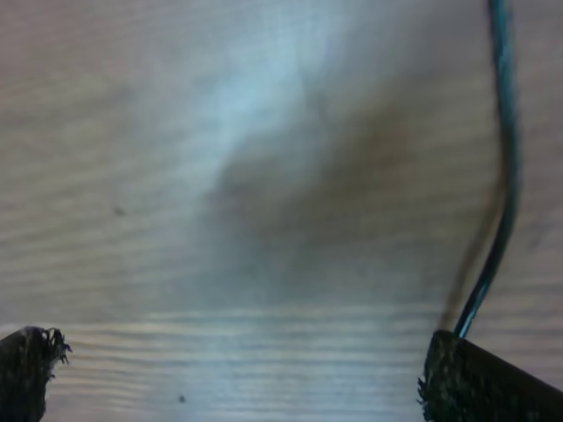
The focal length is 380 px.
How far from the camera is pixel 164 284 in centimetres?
19.7

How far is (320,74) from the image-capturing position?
16.2cm

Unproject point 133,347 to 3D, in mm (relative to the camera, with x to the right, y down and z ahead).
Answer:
(-85, 78, 211)

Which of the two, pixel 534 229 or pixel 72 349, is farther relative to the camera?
pixel 72 349

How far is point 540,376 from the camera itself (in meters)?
0.19

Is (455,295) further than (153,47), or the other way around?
(455,295)

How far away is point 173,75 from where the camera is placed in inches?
6.56

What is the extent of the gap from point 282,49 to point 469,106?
0.261 feet

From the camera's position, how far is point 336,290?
189 millimetres

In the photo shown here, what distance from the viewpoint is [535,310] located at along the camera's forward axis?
0.18m

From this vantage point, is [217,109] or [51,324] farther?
[51,324]

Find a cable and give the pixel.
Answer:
(511,176)

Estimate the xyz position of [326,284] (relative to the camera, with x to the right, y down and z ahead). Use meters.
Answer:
(0.021, 0.036, 0.188)

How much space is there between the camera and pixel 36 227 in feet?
0.64

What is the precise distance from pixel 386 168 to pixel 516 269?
7.3cm

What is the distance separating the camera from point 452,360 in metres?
0.09

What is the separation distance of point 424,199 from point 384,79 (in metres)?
0.06

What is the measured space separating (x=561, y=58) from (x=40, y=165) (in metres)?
0.23
